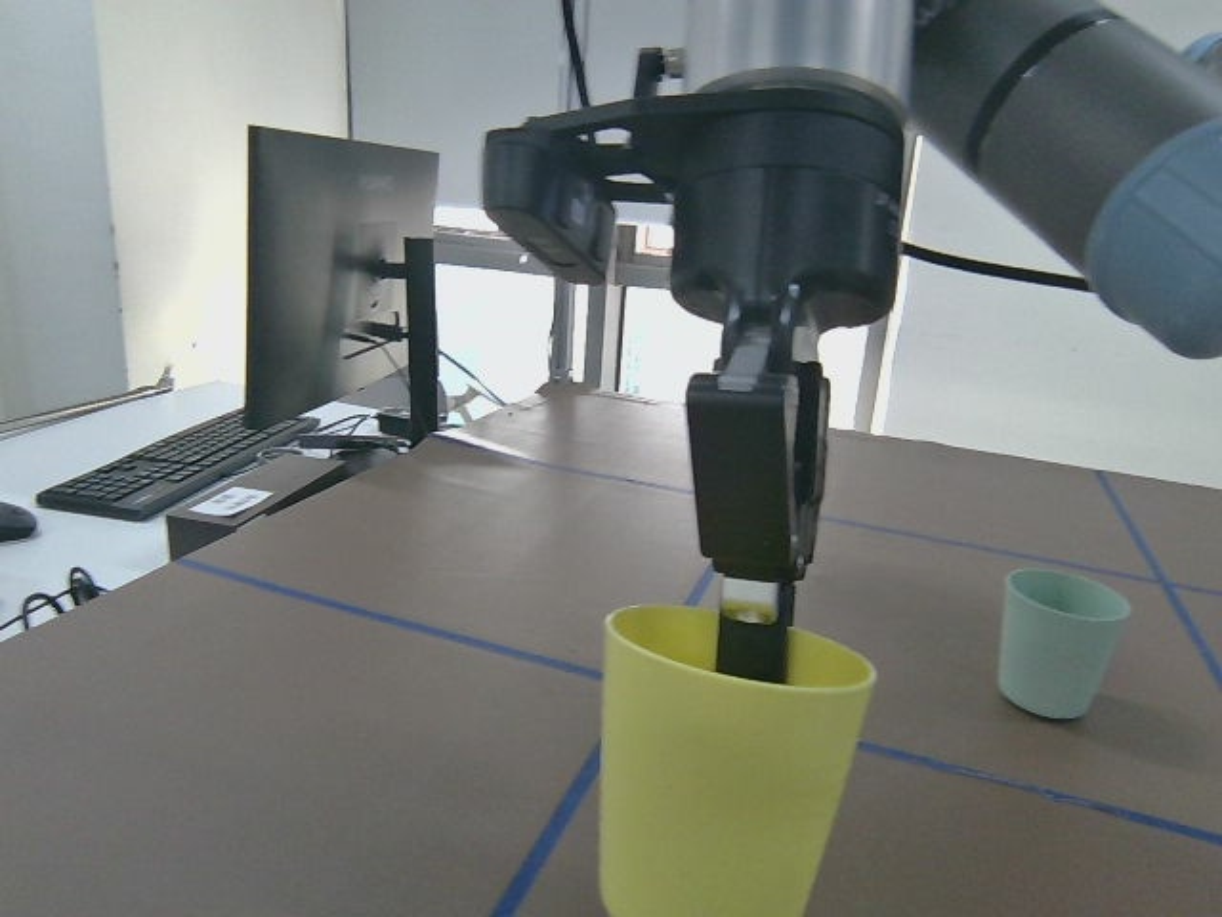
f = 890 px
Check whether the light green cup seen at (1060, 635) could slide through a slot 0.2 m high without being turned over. Yep
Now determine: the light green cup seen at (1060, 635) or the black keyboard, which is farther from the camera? The black keyboard
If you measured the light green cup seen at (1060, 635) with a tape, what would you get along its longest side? Approximately 0.10 m
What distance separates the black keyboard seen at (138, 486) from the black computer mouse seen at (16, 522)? Approximately 0.13 m
